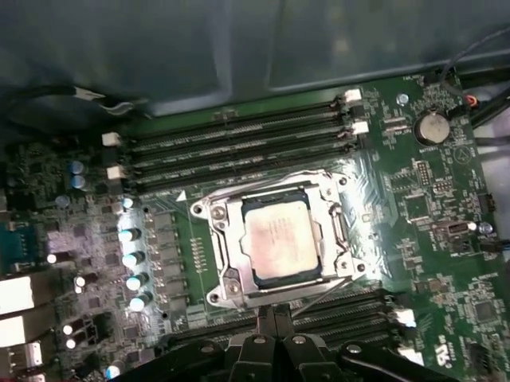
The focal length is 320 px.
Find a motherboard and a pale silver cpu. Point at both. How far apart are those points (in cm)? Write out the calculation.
Motherboard: at (179, 223), depth ≈ 20.0 cm
Pale silver cpu: at (280, 244), depth ≈ 19.3 cm
Offset across the image ≈ 6.5 cm
Depth offset = 20.0 - 19.3 = 0.7 cm
Distance = √(offset across the image² + depth offset²) = √(6.5² + 0.7²) = 6.5 cm
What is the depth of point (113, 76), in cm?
15.2
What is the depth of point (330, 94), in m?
0.208
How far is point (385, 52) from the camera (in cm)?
17.8
